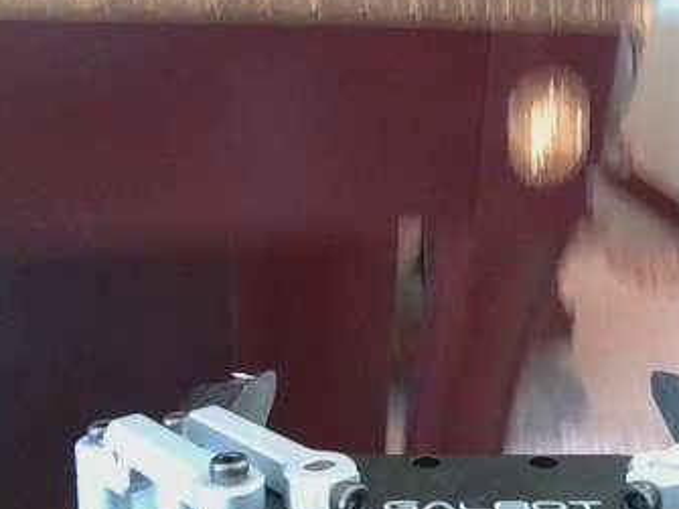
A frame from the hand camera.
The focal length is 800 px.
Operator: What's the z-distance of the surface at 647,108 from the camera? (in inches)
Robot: Approximately 84.2 inches.
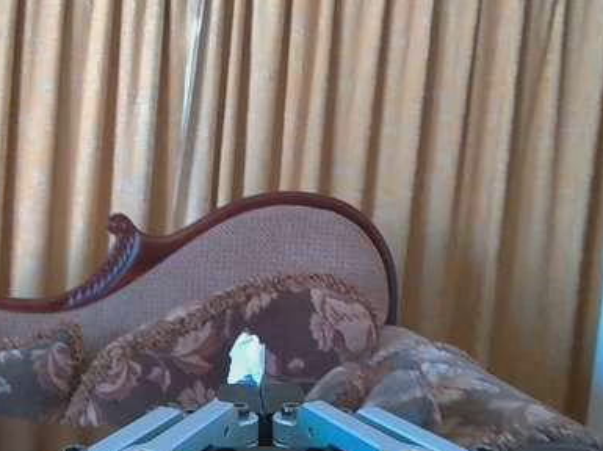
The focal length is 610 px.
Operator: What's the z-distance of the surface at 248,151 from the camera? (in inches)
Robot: Approximately 91.4 inches.
